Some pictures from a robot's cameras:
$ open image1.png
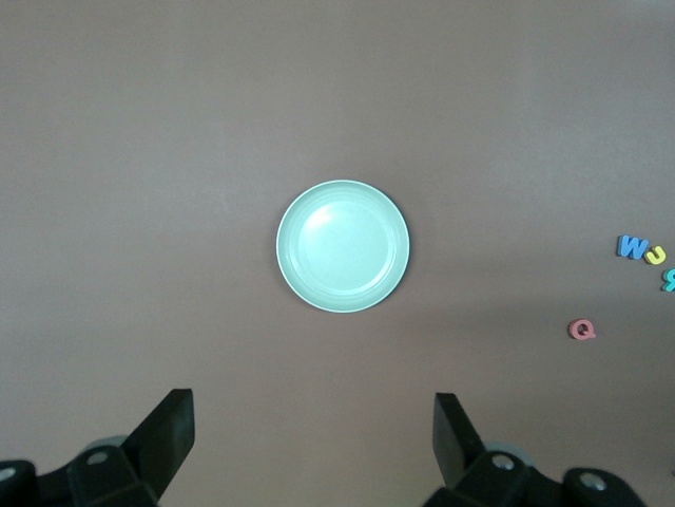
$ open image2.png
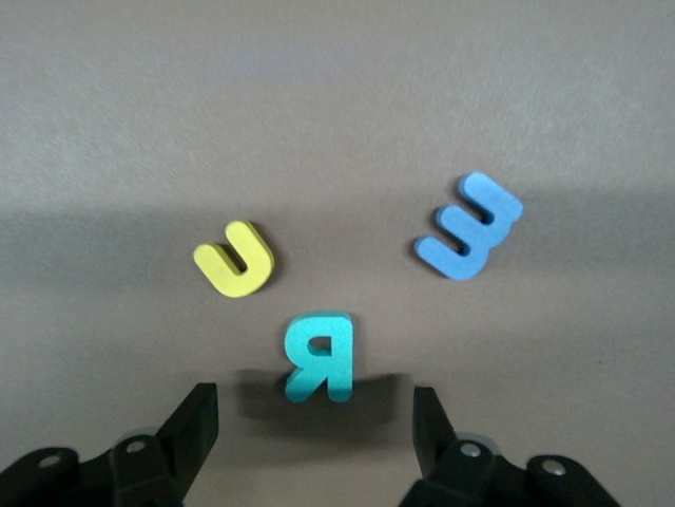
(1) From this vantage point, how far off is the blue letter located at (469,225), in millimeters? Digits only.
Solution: 146
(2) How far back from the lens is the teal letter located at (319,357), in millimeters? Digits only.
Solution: 154
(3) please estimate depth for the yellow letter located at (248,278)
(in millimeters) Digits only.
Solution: 148
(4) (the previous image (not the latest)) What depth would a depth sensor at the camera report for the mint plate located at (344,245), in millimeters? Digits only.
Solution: 632
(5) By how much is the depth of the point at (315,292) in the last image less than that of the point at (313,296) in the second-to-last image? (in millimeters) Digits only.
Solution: 475
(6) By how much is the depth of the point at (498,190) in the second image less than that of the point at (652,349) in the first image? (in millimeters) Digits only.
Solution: 491
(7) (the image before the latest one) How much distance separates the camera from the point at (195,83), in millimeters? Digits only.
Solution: 623
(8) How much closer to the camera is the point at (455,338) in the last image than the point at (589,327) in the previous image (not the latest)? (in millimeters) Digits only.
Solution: 470
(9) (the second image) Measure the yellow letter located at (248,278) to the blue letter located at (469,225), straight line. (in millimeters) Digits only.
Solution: 82
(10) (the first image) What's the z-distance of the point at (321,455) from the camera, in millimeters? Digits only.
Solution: 675
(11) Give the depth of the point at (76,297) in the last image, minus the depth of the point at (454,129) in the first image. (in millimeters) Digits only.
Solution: -458
